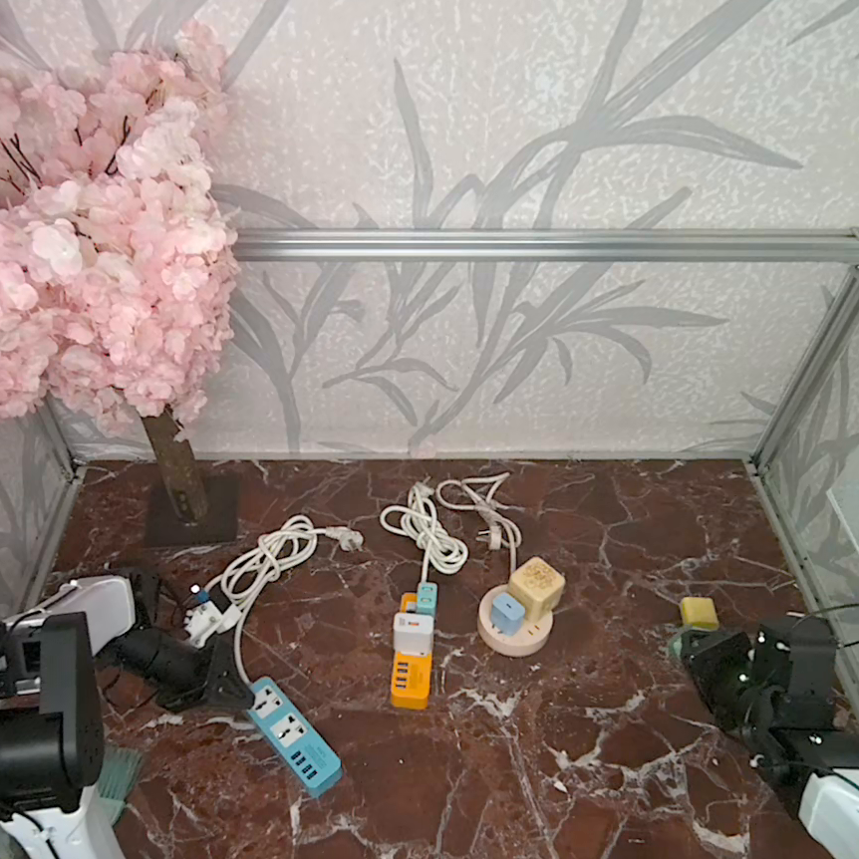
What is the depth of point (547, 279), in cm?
102.8
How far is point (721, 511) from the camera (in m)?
1.166
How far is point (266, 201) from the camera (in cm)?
93.6
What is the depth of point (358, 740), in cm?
93.4
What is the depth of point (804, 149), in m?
0.889
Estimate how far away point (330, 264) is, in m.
1.007
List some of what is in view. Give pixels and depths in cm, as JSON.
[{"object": "blue power strip", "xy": [318, 764], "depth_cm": 86.9}, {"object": "white cable of blue strip", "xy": [289, 544], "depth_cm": 109.3}, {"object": "beige cube adapter", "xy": [539, 588], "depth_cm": 96.2}, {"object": "blue cube adapter", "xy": [508, 615], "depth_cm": 96.0}, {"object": "thin white cable of round socket", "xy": [480, 494], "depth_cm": 116.7}, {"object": "green dustpan brush", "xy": [120, 769], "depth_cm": 88.9}]
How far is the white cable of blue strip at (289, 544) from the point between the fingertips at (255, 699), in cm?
26.1
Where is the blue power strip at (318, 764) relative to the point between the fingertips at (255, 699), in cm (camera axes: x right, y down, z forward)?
8.2, 6.7, -4.3
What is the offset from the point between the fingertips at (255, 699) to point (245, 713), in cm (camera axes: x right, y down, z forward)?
-1.4, 2.0, 1.1
